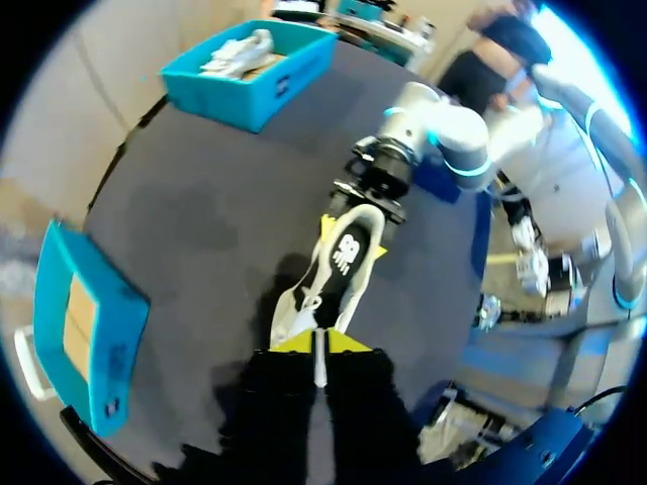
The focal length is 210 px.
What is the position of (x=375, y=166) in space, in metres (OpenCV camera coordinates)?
(0.075, -0.113, 0.276)

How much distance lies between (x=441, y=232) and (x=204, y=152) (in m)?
0.550

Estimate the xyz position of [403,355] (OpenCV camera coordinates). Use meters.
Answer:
(0.160, 0.210, 0.357)

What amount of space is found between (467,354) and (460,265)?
1.533 feet

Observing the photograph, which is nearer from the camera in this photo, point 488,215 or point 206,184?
point 206,184

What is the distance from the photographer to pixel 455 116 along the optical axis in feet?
0.862

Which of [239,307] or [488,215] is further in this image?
[488,215]

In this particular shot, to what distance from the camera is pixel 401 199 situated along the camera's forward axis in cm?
42.6

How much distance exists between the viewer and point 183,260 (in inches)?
12.86

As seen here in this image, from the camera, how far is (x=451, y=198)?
0.457 m

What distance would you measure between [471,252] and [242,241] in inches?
20.32

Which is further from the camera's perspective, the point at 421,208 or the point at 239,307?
the point at 421,208

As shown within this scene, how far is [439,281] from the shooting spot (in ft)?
1.319

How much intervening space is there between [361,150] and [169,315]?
45.6cm

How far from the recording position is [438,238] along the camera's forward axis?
1.388ft

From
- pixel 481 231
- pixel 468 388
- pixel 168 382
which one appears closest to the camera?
pixel 168 382

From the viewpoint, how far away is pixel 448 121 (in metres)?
0.271

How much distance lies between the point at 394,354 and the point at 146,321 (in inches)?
18.98

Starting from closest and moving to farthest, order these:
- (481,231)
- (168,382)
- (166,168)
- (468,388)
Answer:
(168,382), (166,168), (481,231), (468,388)

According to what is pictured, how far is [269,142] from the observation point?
1.322 feet

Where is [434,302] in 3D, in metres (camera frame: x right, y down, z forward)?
(0.234, 0.115, 0.390)

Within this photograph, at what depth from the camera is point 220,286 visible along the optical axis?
1.087 feet

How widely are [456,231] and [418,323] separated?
9.40 inches
